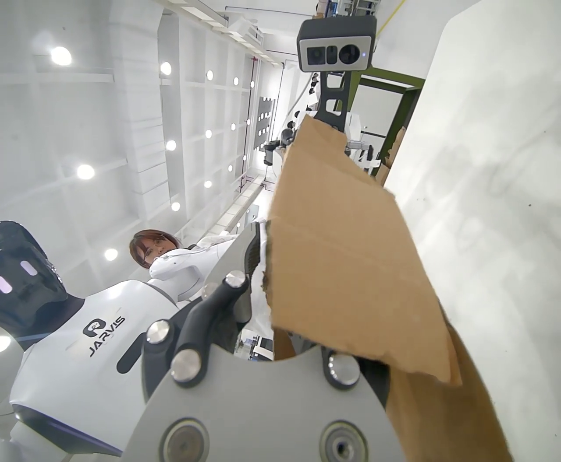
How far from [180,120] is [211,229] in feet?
10.14

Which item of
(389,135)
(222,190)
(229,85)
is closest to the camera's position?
(389,135)

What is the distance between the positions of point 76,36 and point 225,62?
3115 millimetres

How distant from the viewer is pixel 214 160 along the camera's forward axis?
5.72 m

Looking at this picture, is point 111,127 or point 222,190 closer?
point 111,127

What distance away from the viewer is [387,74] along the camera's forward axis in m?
0.66

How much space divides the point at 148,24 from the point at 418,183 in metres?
4.84

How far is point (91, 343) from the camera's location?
0.997 feet

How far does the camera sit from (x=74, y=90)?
278.5cm

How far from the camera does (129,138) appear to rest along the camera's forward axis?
360.0cm

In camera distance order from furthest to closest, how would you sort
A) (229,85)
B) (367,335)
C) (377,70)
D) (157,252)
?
(229,85), (157,252), (377,70), (367,335)

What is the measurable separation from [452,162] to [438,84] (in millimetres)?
199

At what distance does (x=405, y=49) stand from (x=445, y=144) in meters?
2.22

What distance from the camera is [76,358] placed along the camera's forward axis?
0.29m

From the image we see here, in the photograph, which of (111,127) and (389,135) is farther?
(111,127)

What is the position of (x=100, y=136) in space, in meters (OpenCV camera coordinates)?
(-2.950, -1.369, 3.314)

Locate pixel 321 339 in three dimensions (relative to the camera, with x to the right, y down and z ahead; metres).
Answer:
(0.013, 0.037, 0.062)

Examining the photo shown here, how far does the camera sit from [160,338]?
0.212ft

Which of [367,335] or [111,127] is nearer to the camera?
[367,335]

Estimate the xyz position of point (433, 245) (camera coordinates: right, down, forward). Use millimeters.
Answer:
(250, 43, 326)

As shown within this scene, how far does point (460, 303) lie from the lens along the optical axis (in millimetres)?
248

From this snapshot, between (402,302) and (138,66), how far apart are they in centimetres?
475.5

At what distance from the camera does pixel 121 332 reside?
33.2 cm
